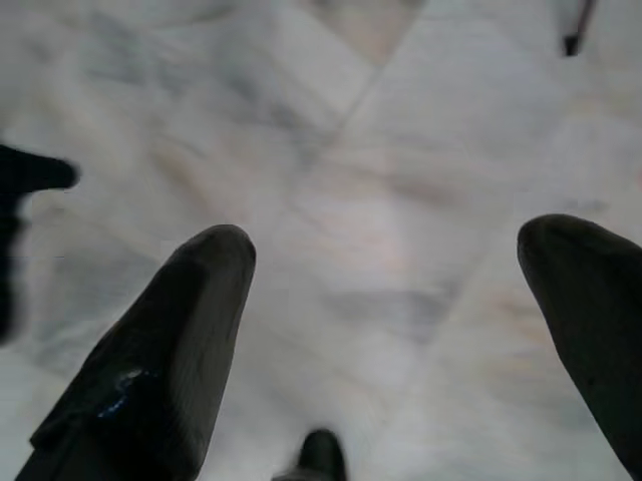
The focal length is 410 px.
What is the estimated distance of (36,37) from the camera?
79.8 centimetres

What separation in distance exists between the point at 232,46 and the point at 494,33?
1.640ft

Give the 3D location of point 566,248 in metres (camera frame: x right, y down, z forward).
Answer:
(0.049, 0.002, 0.081)

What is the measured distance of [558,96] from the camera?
0.750m

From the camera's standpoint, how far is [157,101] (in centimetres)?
76.8

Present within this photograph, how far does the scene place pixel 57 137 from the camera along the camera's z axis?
0.764 m

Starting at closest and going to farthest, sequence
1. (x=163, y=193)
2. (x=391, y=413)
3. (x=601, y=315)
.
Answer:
(x=601, y=315), (x=391, y=413), (x=163, y=193)

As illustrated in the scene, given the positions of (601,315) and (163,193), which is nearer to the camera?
(601,315)

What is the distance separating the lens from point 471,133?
29.18 inches

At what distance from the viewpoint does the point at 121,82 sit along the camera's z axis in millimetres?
776

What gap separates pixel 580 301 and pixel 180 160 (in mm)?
755

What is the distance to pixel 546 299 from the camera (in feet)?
0.298

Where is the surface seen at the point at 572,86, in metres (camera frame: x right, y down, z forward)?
(0.463, -0.276, 0.752)

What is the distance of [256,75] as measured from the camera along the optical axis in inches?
30.30

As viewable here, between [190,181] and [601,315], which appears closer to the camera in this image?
[601,315]

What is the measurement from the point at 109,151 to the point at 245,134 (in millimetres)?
256

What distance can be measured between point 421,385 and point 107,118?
73.1 centimetres

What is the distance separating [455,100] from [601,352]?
2.477ft

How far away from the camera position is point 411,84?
75.4 centimetres

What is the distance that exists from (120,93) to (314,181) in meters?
0.413

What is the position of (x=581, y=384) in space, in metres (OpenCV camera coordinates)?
(0.052, 0.030, 0.081)

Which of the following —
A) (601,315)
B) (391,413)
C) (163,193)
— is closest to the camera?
(601,315)

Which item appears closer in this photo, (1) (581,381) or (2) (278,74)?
(1) (581,381)
